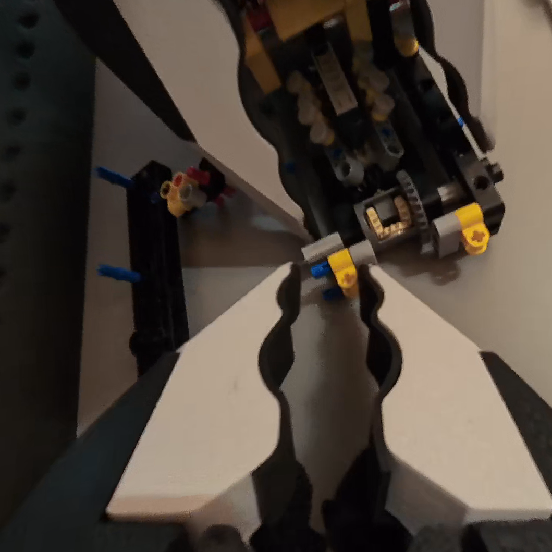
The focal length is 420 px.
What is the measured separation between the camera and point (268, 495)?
0.07 metres

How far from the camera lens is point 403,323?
0.10 metres

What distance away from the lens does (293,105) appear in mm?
189

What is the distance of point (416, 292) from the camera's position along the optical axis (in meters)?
0.16

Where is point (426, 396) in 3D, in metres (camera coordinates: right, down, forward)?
(0.030, 0.024, 0.077)

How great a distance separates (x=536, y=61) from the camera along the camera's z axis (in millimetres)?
181

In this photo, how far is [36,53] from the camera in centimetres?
25.1

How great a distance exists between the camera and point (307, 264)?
17.7 centimetres

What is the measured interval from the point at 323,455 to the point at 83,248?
0.15 m

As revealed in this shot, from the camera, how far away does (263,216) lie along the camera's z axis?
19.5cm

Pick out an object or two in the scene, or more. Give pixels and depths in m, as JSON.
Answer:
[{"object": "yellow connector", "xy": [344, 272], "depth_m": 0.149}, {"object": "chassis", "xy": [355, 105], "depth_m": 0.148}]

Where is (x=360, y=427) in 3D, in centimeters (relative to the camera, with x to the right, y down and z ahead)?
(3.3, 5.6, 14.7)
